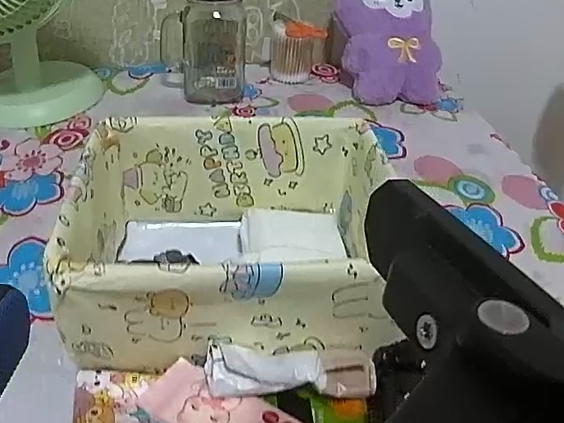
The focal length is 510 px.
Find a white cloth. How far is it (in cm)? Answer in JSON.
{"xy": [273, 236], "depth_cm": 33.3}
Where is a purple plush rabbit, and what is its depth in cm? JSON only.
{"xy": [383, 10], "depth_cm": 59.7}
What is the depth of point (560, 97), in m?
0.810
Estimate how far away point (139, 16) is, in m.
0.680
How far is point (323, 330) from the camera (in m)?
0.247
